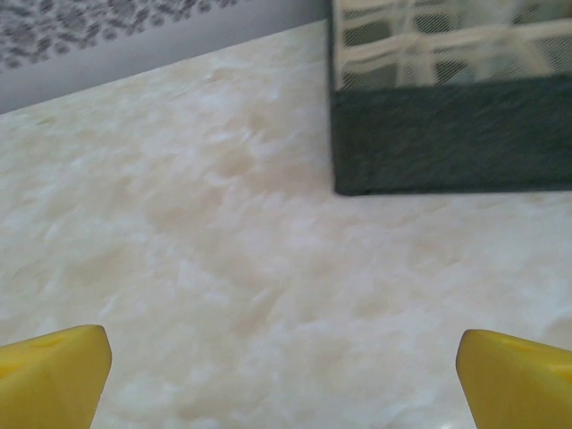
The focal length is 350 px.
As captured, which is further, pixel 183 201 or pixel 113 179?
pixel 113 179

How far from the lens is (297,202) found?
29.6 centimetres

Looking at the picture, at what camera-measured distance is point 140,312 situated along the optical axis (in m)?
0.261

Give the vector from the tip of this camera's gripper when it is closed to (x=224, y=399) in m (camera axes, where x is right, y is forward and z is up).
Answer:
(-0.036, 0.125, -0.080)

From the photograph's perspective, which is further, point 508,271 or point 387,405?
point 508,271

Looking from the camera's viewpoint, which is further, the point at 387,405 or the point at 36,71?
the point at 36,71

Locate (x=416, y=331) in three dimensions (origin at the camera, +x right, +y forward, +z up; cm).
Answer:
(8.8, 22.5, -7.3)

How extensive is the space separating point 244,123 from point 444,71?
188 mm

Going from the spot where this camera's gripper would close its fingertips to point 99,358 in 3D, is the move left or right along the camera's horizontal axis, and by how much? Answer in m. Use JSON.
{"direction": "left", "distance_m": 0.047}

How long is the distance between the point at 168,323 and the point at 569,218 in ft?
0.987

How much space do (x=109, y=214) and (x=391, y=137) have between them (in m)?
0.250

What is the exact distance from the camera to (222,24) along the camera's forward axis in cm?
44.2

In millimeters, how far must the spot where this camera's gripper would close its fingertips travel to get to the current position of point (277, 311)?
156

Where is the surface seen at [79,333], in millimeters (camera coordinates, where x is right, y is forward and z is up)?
(-48, 84, -28)

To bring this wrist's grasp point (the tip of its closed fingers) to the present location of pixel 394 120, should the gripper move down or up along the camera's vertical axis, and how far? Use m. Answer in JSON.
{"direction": "up", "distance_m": 0.095}

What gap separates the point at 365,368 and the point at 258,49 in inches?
14.93

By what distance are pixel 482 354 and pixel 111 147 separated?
0.382 m

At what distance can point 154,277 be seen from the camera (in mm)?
275

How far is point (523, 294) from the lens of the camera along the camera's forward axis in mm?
228

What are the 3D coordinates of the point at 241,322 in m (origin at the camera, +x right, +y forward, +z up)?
(-0.027, 0.246, -0.073)

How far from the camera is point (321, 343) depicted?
230 millimetres

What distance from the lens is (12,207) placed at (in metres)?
0.342

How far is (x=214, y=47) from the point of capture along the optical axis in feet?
1.499

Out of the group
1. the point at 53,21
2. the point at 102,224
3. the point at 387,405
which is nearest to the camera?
the point at 387,405

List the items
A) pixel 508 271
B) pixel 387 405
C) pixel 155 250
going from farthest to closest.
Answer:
1. pixel 155 250
2. pixel 508 271
3. pixel 387 405

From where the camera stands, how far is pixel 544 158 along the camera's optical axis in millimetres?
239

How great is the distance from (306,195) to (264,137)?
0.278 feet
